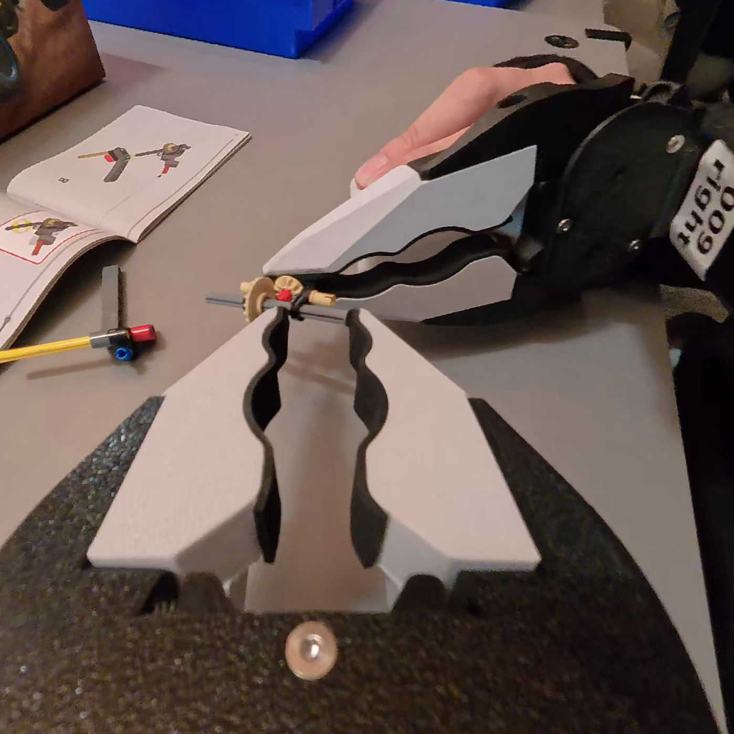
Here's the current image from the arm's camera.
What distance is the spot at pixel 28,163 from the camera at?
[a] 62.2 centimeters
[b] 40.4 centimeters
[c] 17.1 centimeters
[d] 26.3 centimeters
[d]
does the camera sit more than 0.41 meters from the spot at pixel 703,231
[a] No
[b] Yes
[a]
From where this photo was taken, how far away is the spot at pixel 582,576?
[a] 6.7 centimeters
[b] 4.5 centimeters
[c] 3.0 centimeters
[a]
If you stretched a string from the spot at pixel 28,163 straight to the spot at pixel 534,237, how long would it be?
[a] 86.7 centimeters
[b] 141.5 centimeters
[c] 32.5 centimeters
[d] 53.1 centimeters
[c]
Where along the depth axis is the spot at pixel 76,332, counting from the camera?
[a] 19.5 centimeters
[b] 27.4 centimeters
[a]
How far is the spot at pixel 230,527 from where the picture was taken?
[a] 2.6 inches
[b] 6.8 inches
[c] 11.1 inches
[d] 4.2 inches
[a]
